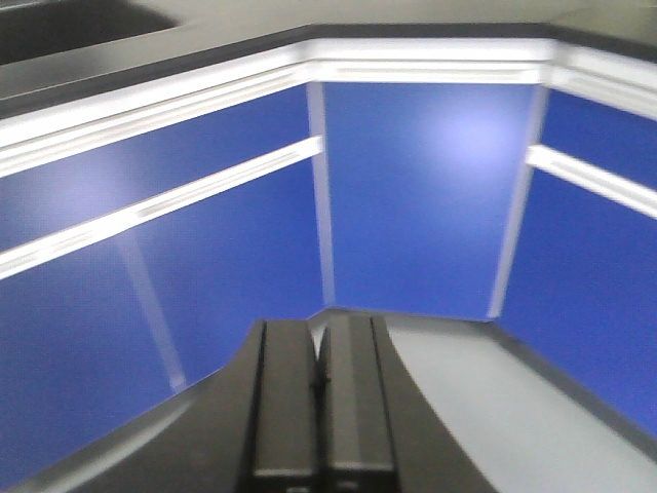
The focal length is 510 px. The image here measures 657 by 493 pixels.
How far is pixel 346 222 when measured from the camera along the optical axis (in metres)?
1.069

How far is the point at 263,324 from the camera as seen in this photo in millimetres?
116

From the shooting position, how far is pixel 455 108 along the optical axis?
2.880 ft

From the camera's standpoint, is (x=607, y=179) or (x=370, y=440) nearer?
(x=370, y=440)

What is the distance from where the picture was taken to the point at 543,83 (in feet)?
2.708

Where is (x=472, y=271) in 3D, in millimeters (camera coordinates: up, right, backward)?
(-99, 335, -1096)

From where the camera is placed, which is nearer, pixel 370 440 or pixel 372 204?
pixel 370 440

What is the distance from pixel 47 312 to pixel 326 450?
2.712ft

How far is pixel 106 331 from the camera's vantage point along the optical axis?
34.01 inches

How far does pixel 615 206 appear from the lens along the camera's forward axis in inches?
32.33

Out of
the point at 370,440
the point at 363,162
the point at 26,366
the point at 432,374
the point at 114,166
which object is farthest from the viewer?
the point at 432,374

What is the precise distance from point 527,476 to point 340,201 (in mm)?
658

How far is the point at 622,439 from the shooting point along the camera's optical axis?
105.0 centimetres

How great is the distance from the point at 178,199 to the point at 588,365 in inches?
33.71

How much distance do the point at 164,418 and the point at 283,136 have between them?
2.167ft

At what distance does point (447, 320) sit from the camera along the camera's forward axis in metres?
1.343

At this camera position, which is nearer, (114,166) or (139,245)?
(114,166)

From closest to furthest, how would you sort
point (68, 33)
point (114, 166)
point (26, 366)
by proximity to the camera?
point (114, 166), point (26, 366), point (68, 33)

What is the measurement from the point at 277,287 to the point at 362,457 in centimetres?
99.7

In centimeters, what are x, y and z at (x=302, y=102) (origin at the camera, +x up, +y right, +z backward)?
(21.5, -2.6, -87.9)

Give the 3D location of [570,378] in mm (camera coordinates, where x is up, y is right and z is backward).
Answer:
(-335, 555, -1125)

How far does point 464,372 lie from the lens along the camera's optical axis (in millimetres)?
1217

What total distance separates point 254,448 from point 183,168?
758 mm
